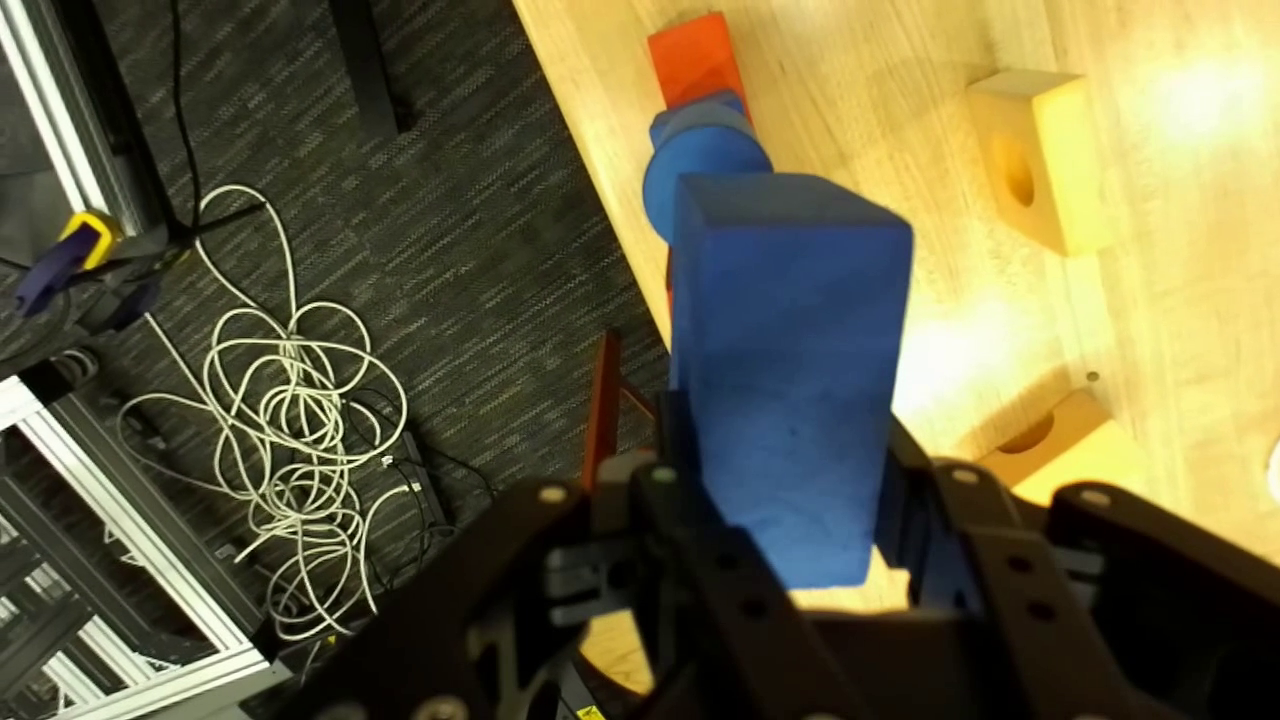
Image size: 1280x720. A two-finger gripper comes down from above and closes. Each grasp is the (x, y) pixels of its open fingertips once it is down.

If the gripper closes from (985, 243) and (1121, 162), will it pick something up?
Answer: Yes

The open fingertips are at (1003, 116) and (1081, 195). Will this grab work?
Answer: No

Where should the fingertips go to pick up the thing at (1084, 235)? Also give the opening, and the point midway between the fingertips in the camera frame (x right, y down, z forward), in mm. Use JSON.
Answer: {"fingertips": [[982, 183], [1105, 129]], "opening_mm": 56, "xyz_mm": [187, -95, 341]}

